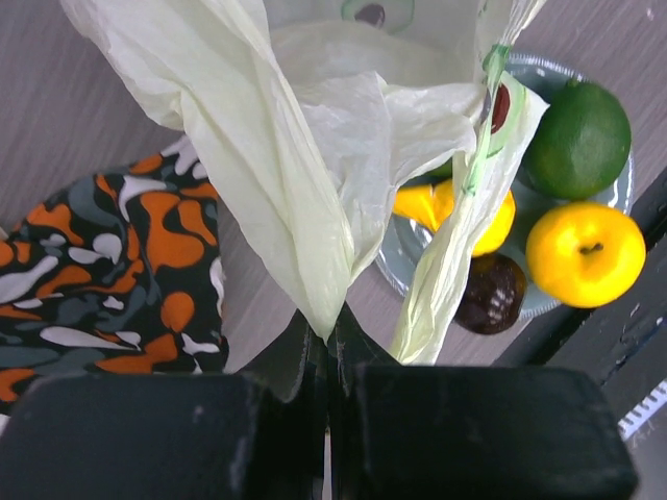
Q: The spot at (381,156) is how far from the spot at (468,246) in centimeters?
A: about 5.4 cm
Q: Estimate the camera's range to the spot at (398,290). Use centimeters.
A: about 35.1 cm
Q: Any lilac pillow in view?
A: no
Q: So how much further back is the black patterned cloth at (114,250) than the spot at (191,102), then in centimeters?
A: about 20.2 cm
